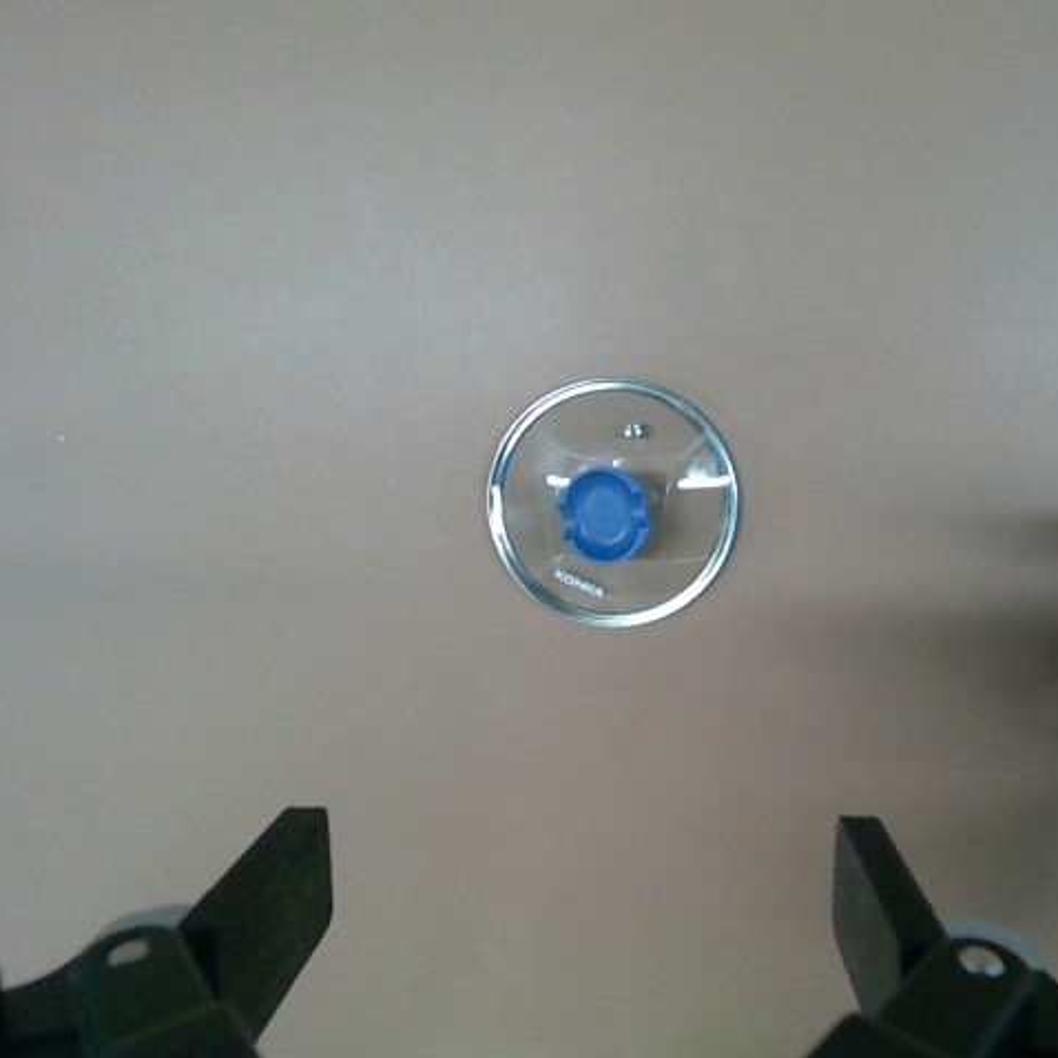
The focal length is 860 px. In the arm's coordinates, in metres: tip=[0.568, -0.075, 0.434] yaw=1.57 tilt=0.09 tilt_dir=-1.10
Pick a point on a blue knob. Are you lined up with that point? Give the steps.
Blue knob: at (603, 512)
Going straight down, the gripper lands at: (674, 548)
Offset right in the picture: about -0.042 m
Offset up in the picture: about 0.031 m
Picture right, in the arm's axes = (cos(yaw), sin(yaw)) = (cos(1.57), sin(1.57)) = (0.001, 1.000)
Picture up, in the arm's axes = (-sin(yaw), cos(yaw)) = (-1.000, 0.001)
Move = offset right * picture right + offset up * picture up = -0.042 * (0.001, 1.000) + 0.031 * (-1.000, 0.001) = (-0.031, -0.042) m
New position = tip + move = (0.568, -0.075) + (-0.031, -0.042) = (0.537, -0.117) m
Length of the move = sqrt((-0.031)^2 + (-0.042)^2) = 0.052 m
Lined up (within 0.02 m)? 0.052 >= 0.02, so no
